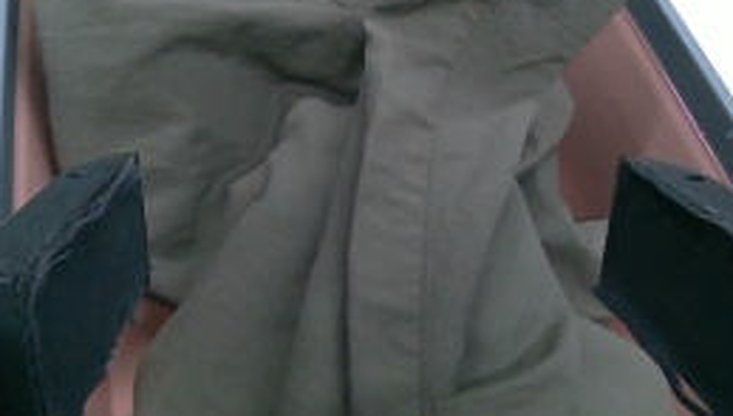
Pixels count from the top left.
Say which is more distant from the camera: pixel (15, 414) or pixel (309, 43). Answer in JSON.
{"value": "pixel (309, 43)"}
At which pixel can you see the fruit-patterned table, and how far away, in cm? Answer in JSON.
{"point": null, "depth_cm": null}
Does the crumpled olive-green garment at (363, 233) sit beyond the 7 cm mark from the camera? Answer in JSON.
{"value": true}
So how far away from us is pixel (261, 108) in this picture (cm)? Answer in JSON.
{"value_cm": 18.0}
